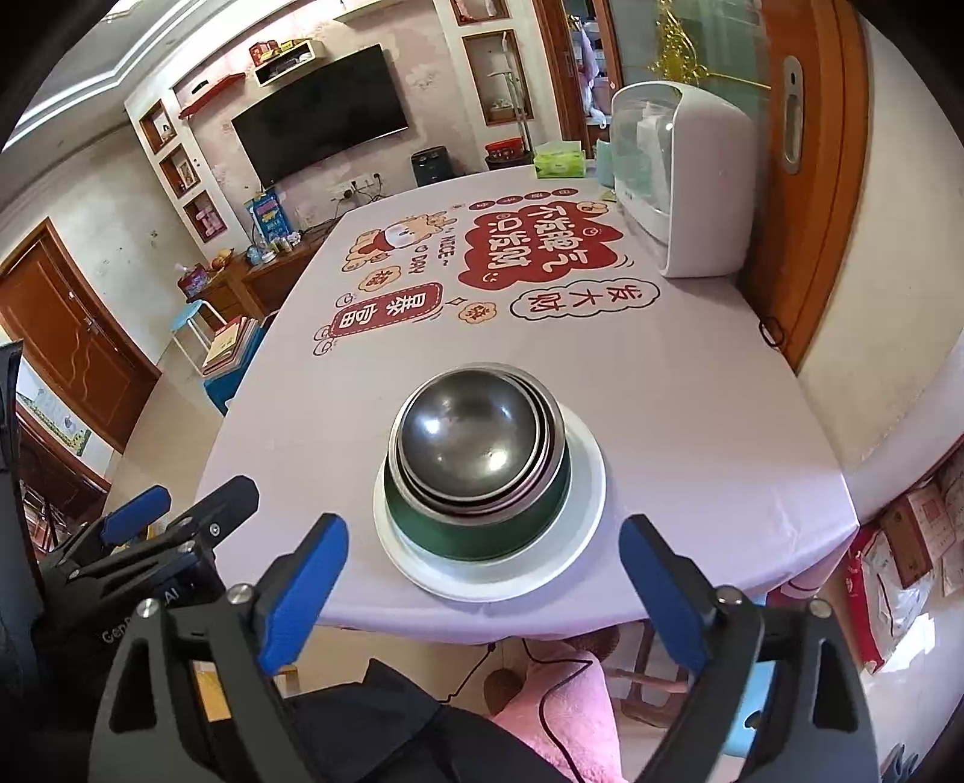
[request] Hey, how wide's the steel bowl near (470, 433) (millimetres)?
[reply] 113 mm
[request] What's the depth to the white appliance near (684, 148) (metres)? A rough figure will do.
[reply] 0.30 m
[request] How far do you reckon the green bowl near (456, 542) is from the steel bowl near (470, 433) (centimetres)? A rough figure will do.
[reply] 9 cm
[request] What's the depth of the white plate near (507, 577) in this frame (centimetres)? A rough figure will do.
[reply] 29 cm
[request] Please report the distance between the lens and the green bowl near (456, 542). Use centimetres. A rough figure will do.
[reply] 30 cm
